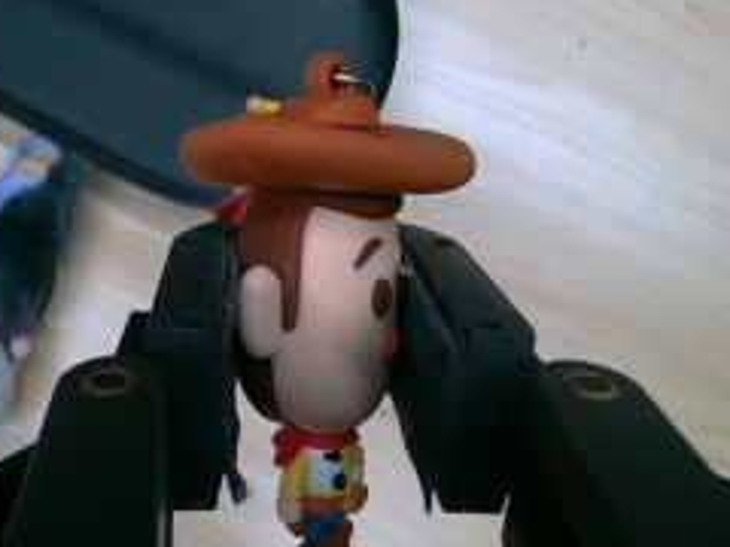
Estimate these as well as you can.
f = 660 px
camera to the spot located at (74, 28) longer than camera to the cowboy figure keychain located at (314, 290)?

yes

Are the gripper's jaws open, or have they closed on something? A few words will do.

Closed on the figure

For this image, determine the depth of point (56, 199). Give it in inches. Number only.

10.6

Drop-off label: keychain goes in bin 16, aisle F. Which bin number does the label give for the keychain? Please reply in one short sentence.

The label says bin 16.

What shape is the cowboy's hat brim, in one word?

Round

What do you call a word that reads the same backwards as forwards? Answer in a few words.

It's a palindrome

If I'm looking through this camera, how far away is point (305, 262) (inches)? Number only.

3.5

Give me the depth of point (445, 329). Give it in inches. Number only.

3.3

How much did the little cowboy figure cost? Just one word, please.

Unknown

